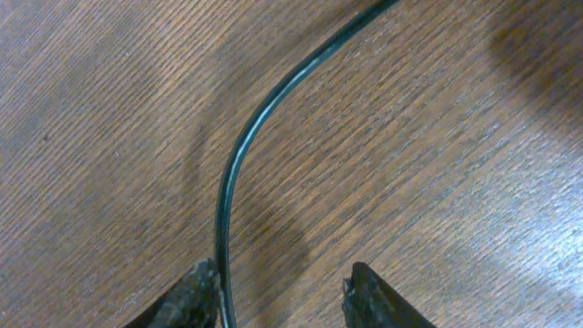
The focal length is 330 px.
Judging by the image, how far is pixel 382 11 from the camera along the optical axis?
13.2 cm

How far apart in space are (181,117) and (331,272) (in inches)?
3.65

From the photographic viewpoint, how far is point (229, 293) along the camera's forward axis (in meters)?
0.13

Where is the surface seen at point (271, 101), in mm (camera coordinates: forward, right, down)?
(134, -8, -26)

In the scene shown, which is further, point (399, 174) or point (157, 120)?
point (157, 120)

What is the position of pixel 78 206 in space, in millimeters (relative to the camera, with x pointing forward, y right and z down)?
(152, -101, 20)

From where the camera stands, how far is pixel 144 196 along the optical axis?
146 mm

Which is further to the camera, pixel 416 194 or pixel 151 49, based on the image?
pixel 151 49

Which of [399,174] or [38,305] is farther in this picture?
[38,305]

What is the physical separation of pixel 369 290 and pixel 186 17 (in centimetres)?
13.9

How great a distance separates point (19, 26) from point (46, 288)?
135mm

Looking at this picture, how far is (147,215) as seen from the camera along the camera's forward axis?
0.477ft

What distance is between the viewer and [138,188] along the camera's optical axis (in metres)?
0.15

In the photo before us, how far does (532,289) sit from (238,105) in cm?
13.1

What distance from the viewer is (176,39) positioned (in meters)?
0.15

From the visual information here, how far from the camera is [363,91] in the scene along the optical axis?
5.22 inches

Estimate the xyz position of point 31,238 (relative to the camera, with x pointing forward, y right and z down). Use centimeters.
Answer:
(15.6, -12.6, 3.6)

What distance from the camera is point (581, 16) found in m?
0.12

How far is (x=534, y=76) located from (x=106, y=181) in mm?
184

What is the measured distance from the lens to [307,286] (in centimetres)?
13.1

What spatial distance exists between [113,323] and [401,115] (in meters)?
0.15
